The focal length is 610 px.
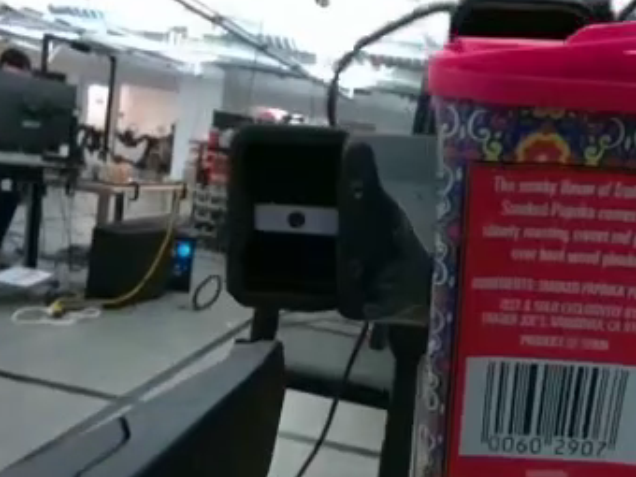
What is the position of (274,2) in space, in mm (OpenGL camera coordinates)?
(-353, 2046, -5454)

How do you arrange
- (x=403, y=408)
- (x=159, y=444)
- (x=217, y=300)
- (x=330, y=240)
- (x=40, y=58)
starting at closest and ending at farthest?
(x=159, y=444)
(x=330, y=240)
(x=403, y=408)
(x=217, y=300)
(x=40, y=58)

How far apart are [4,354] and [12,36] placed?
3563 mm

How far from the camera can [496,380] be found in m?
0.08

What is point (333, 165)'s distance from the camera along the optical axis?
0.650 feet

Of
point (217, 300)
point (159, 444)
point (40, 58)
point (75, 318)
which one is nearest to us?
point (159, 444)

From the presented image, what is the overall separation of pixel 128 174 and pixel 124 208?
326 mm

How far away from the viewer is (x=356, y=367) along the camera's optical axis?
110.4 centimetres

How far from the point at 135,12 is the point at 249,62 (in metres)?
1.08

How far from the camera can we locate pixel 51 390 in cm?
319.2

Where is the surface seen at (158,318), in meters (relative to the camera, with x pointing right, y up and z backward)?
(-1.103, -0.575, -4.510)

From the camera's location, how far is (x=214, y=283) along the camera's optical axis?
5381 mm

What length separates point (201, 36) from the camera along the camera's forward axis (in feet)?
18.69

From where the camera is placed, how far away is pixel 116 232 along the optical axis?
466.3cm

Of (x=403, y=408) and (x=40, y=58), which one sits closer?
(x=403, y=408)

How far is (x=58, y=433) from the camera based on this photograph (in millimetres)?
2804

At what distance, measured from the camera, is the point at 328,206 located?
0.20 metres

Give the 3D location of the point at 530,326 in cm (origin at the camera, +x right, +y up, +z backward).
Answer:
(3.0, -1.2, -8.1)

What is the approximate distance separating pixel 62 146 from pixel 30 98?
1.236 ft

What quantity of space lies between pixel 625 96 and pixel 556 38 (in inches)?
5.34

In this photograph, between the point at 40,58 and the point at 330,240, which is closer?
the point at 330,240

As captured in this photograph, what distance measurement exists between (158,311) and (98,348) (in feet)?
2.83
